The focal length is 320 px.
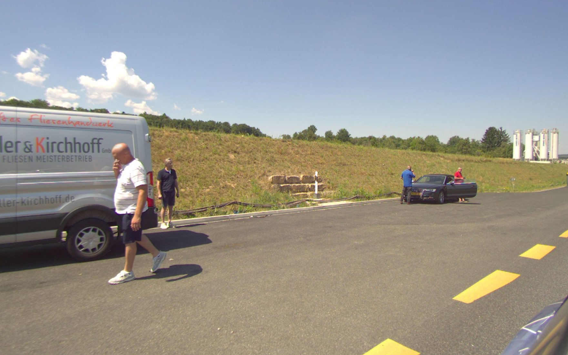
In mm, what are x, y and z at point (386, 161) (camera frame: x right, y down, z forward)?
(7553, -1101, 23840)

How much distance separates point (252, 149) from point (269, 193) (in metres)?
4.35

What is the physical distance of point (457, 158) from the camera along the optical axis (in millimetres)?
33107

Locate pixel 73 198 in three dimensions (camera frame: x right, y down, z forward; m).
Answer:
(-3.45, 0.33, 5.16)

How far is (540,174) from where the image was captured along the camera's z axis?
45.0 meters

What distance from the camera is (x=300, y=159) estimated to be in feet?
60.5

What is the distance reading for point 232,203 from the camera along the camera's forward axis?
11909mm

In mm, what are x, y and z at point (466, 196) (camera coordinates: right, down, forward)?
(9799, 983, 17582)

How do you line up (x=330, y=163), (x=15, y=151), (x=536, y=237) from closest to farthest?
(x=15, y=151) < (x=536, y=237) < (x=330, y=163)

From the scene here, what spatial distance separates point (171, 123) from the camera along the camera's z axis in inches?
588

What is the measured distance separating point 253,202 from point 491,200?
41.2 feet

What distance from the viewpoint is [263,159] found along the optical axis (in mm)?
16485

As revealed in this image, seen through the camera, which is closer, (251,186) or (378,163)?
(251,186)

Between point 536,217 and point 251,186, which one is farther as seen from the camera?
point 251,186

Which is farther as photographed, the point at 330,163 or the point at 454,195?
the point at 330,163

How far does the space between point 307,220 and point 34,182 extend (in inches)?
262

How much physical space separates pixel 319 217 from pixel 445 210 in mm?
5381

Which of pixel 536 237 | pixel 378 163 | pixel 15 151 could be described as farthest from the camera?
pixel 378 163

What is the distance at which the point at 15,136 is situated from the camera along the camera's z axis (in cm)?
475

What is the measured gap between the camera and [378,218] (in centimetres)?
1025

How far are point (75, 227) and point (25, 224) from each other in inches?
26.3

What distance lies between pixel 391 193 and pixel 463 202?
375cm

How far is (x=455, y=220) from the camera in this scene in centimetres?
980
